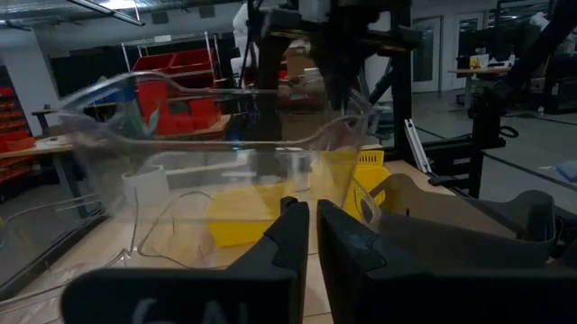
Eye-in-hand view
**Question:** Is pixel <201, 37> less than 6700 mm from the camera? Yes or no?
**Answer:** yes

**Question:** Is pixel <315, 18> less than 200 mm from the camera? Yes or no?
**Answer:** no

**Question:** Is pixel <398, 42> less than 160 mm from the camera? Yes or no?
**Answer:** no

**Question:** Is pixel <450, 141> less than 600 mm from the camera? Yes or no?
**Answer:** no

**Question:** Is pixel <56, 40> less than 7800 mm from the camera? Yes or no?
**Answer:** yes

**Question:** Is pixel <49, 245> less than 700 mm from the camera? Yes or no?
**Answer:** yes

